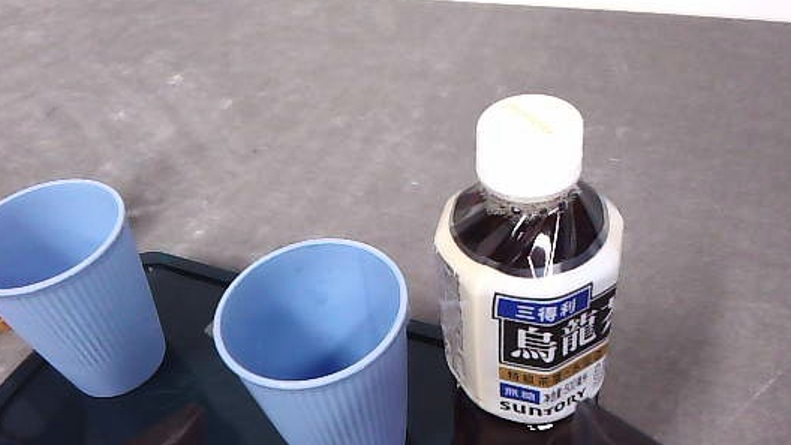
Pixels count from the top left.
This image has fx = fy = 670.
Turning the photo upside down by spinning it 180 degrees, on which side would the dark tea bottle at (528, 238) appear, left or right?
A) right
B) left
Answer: B
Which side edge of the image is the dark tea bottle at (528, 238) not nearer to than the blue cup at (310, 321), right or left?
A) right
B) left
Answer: B
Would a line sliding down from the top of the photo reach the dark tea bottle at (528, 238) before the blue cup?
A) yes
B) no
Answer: A
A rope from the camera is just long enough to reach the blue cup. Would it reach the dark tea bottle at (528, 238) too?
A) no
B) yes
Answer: B
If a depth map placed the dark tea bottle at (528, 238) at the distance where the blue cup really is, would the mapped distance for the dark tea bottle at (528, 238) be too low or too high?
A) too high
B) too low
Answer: A
